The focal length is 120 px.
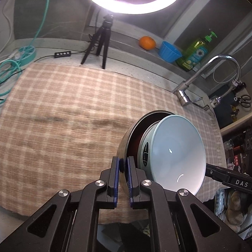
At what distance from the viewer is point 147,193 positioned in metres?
0.070

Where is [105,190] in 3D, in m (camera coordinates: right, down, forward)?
(-0.014, 0.045, 0.073)

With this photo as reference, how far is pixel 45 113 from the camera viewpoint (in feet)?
0.751

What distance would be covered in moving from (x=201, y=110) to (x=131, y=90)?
42.8 centimetres

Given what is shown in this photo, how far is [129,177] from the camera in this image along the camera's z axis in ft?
0.280

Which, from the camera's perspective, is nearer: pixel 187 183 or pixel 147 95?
pixel 187 183

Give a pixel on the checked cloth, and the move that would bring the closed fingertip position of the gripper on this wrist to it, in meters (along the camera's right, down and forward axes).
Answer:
(67,120), offset (-0.130, -0.051, 0.120)

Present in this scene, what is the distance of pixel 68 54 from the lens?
1.188ft

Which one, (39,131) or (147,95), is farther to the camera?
(147,95)

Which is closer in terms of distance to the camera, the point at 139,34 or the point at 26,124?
the point at 26,124

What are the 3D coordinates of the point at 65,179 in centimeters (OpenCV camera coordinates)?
(-12.1, 10.7, 19.8)

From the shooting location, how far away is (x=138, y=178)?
0.083 m

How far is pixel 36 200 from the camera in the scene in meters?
0.151

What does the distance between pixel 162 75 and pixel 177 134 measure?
49.5 cm

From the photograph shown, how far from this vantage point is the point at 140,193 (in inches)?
2.77

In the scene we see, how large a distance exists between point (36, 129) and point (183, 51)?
0.702 metres

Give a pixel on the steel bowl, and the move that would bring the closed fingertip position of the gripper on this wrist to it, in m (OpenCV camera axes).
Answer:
(125, 143), offset (0.003, -0.020, -0.007)

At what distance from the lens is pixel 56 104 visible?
250 mm

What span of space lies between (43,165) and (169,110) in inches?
16.27
